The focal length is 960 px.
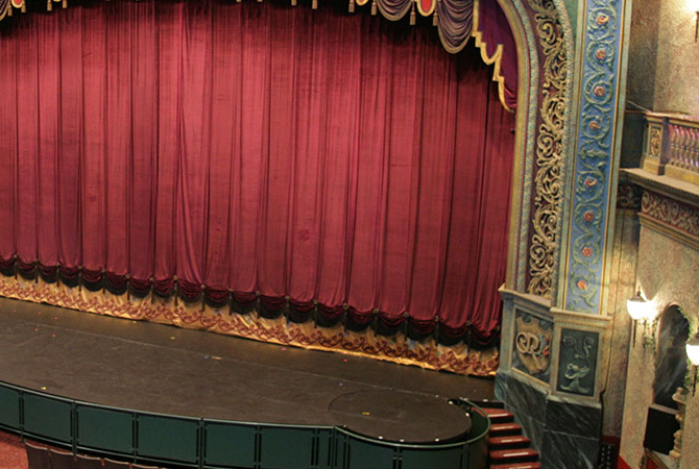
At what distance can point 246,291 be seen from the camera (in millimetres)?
15513

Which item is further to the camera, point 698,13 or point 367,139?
point 367,139

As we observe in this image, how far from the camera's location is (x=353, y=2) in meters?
14.1

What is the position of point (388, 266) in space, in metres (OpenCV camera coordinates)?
(0.53, 0.46, 14.66)

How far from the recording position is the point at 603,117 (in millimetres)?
12015

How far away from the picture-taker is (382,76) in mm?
14360

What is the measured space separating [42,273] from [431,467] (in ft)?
27.6

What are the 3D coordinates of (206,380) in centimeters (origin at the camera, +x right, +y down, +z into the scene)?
(-201, 205, 1336)

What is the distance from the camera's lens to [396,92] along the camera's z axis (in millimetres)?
14333

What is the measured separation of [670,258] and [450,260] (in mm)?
3695

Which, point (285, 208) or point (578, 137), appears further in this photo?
point (285, 208)

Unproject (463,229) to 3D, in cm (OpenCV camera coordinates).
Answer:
(157, -8, 1418)

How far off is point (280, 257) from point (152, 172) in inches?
104

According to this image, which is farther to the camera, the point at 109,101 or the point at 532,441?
the point at 109,101

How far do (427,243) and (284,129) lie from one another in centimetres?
281

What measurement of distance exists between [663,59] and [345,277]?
17.7ft

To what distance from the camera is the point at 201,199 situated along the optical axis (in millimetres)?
15578

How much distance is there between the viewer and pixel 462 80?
548 inches

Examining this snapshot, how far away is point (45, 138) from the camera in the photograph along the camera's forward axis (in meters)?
16.2

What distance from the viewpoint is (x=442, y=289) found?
14382mm

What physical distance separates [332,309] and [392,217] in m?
1.75
